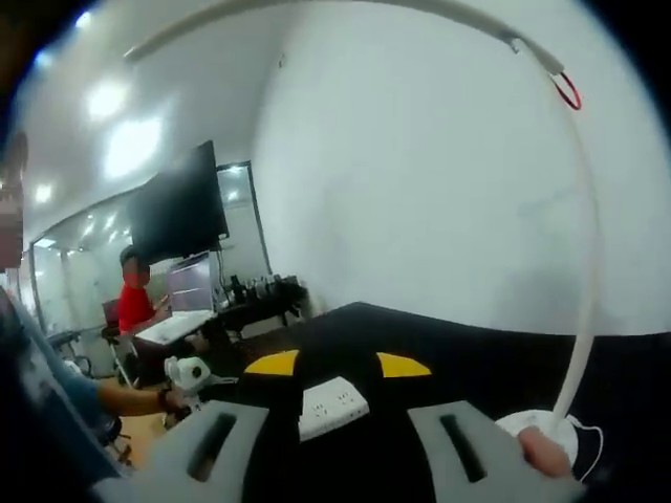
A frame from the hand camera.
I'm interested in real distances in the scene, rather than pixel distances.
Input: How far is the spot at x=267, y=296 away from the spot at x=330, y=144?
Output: Roughly 1.04 meters.
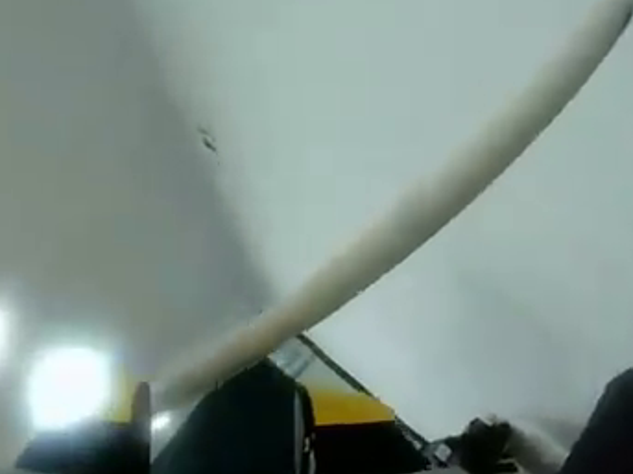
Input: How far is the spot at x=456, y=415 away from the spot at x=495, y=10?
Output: Roughly 1.61 meters.
